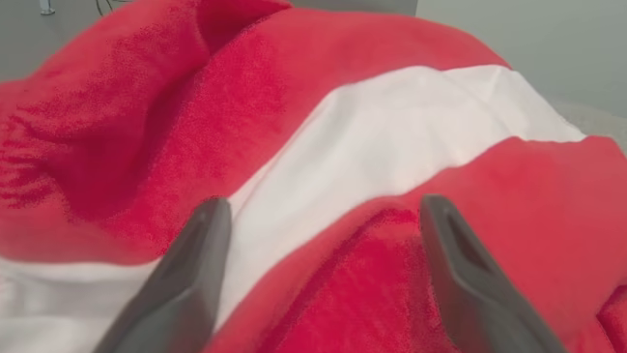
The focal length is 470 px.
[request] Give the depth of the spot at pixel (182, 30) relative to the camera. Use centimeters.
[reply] 14.4 cm
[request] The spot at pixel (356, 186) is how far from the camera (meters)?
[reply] 0.120 m
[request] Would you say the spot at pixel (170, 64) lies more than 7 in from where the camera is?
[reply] No
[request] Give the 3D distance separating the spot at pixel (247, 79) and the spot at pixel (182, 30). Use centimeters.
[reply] 2.4 cm
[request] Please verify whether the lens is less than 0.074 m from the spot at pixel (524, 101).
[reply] No
